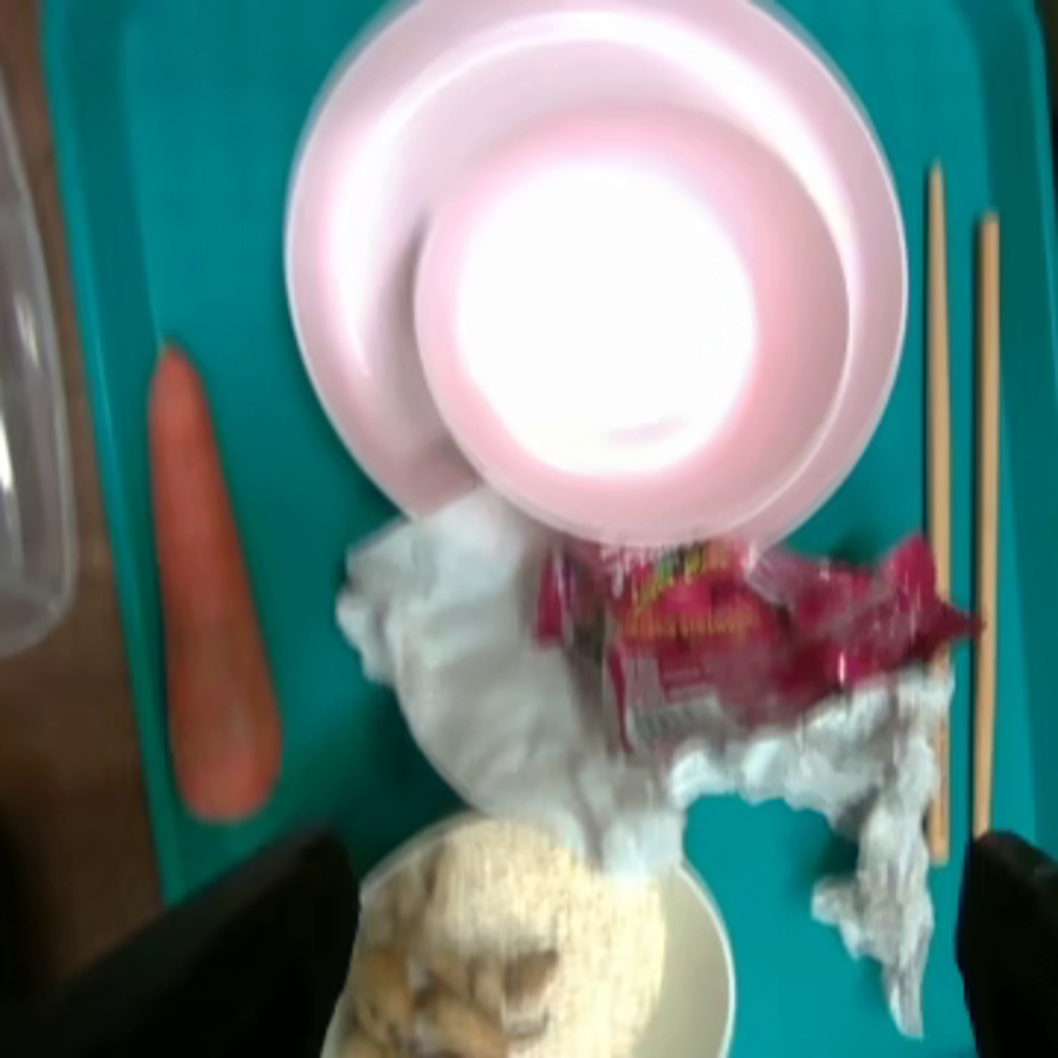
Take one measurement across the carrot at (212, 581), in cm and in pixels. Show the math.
Real size ≈ 12.2 cm
Edges: (195, 372), (232, 817)
Size in the image = √((232 − 195)² + (817 − 372)²) = 447 px
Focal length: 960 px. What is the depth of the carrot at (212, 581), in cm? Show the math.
Distance from the camera = focal length × real size ÷ size in the image = 960 × 12.2 ÷ 447 = 26.2 cm
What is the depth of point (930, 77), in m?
0.324
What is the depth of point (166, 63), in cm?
26.7
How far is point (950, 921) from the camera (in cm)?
34.3
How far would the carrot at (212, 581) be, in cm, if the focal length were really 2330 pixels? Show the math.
Distance from the camera = focal length × real size ÷ size in the image = 2330 × 12.2 ÷ 447 = 63.6 cm
